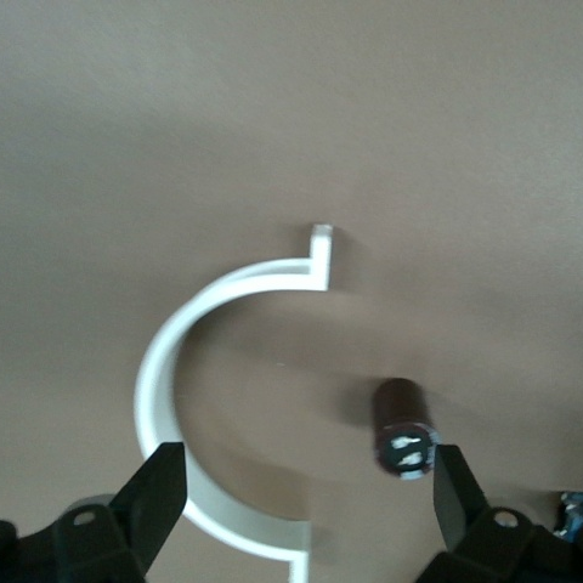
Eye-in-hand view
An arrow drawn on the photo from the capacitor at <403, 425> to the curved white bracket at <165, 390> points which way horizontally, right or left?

Left.

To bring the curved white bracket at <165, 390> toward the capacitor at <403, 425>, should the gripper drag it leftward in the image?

No.

